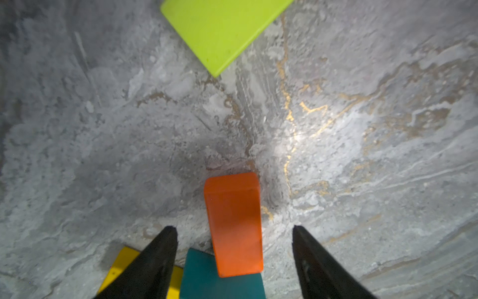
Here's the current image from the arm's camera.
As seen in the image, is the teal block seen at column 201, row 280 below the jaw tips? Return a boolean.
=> True
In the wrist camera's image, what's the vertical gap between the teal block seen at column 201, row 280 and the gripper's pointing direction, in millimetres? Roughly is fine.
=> 28 mm down
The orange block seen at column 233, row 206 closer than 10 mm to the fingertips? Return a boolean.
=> False
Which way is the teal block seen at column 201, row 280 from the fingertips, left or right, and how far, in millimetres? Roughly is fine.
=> 20 mm left
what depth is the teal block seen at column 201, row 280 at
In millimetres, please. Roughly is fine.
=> 101 mm
